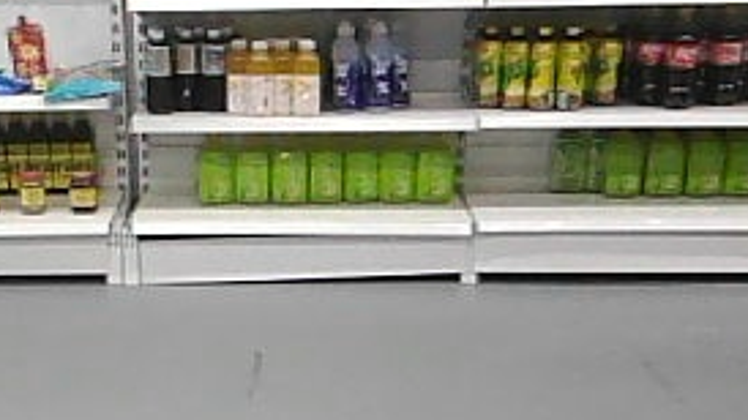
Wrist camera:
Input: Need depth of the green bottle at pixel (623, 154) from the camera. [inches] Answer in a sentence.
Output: Seen from the camera, the green bottle at pixel (623, 154) lies at a depth of 141.5 in.
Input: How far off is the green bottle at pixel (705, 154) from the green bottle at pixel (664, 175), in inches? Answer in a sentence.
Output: The actual distance between the green bottle at pixel (664, 175) and the green bottle at pixel (705, 154) is close to 4.5 in.
